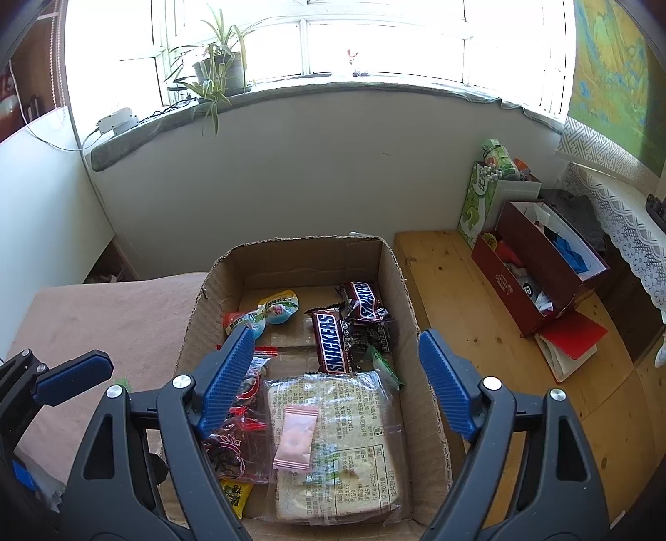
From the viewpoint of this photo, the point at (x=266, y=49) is ninety centimetres away.
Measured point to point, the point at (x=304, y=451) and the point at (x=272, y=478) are three centimetres apart.
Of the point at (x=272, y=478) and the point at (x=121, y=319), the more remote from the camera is the point at (x=121, y=319).
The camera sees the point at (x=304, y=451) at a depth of thirteen centimetres.
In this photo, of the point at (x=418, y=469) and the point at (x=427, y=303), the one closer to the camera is the point at (x=418, y=469).
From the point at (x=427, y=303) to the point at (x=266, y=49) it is one hundred thirty-one centimetres.
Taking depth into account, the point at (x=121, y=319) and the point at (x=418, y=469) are thirty-eight centimetres apart.
